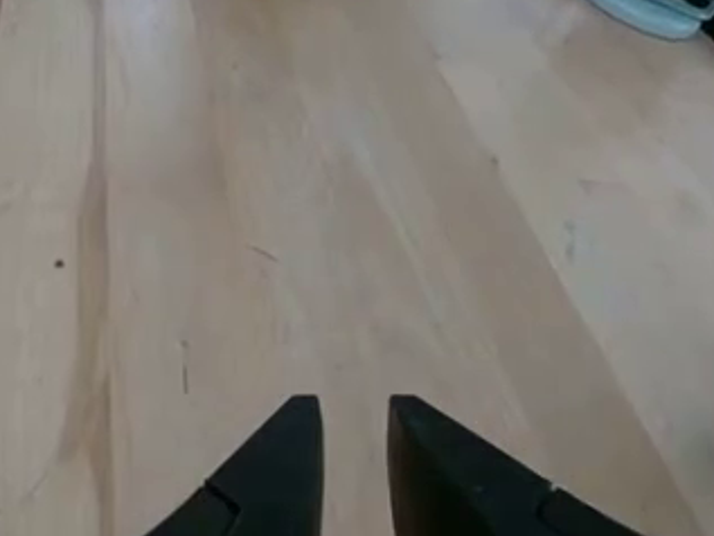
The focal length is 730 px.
Of the surface at 638,34 and the surface at 50,75, nearest the camera position is the surface at 50,75.
Measured in 3D, the distance from the surface at 638,34 to the surface at 50,75 is 0.46 m.
The surface at 582,311 sits 0.31 m from the camera.
Along the camera's viewing axis, the surface at 492,34 is 0.49 m out.
The scene depth at the surface at 129,39 is 0.35 m.
